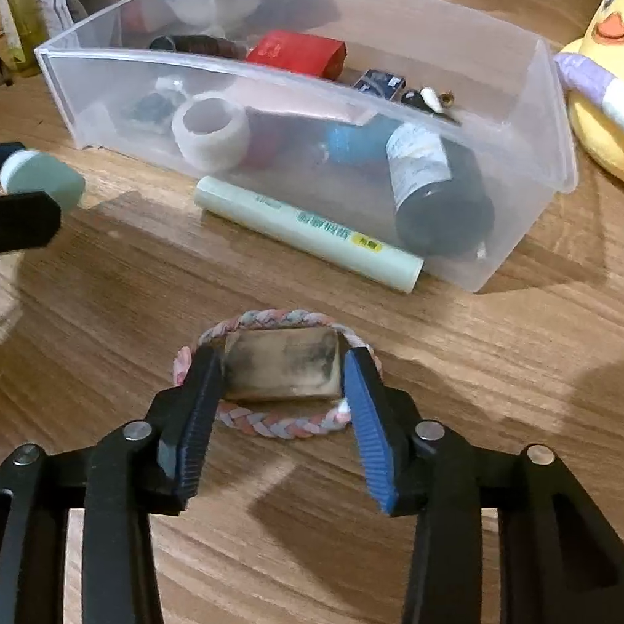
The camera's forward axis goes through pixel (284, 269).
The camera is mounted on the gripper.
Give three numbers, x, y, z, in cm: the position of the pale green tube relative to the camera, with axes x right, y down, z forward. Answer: [4.6, 0.1, 14.3]
